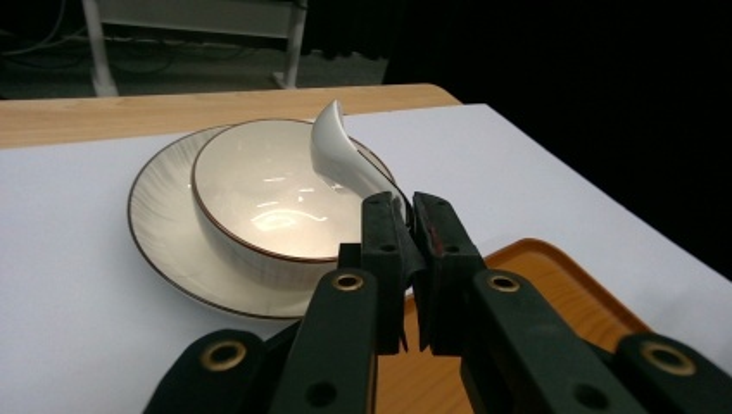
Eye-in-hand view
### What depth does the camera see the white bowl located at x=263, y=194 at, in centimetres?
Around 24.3cm

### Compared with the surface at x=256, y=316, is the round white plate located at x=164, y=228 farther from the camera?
Yes

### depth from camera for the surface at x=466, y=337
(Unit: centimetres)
Around 7.4cm

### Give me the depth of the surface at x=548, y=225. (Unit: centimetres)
Around 37.7cm

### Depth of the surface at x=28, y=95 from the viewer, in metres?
Around 1.267m

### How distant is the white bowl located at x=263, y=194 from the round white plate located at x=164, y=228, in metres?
Around 0.063m

